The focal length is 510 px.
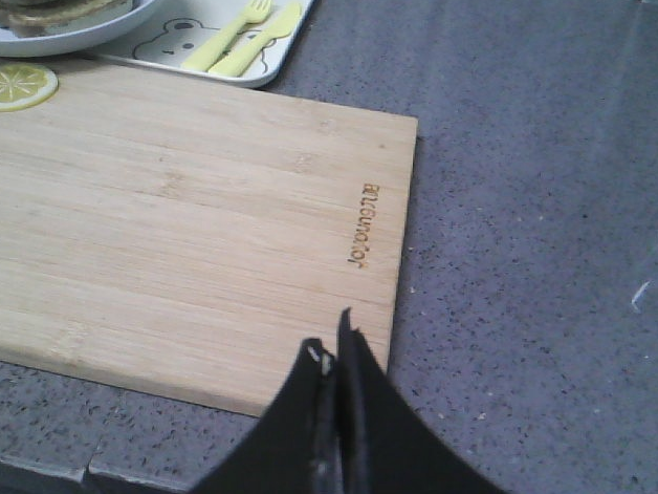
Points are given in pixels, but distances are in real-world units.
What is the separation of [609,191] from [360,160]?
181 mm

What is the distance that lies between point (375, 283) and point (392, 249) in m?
0.028

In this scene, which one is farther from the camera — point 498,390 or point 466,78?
point 466,78

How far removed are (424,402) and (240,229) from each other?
0.134 meters

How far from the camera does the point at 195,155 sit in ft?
1.085

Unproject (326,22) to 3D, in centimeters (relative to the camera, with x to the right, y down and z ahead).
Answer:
(-0.3, -22.5, 51.5)

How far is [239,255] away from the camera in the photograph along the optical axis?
278mm

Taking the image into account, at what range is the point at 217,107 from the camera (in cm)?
36.8

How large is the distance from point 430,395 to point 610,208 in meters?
0.204

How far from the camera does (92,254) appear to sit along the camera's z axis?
0.270 metres

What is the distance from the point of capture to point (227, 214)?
29.8 centimetres

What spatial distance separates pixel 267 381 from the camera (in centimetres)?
23.2

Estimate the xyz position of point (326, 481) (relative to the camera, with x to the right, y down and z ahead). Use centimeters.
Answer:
(0.0, 3.2, 7.1)

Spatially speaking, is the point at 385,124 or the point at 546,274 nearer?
the point at 546,274

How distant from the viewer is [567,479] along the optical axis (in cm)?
23.1

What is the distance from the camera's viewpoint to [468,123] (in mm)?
415

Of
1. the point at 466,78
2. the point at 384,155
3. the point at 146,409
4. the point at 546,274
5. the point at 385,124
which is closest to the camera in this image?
the point at 146,409

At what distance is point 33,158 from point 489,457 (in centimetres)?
30.4

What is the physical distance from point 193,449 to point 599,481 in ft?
0.585

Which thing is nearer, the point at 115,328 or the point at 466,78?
the point at 115,328

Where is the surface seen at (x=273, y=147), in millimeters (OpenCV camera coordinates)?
(-37, -67, 344)

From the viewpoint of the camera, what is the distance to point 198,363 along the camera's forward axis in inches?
9.25

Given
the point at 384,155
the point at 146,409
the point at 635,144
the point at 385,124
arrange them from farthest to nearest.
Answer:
the point at 635,144, the point at 385,124, the point at 384,155, the point at 146,409
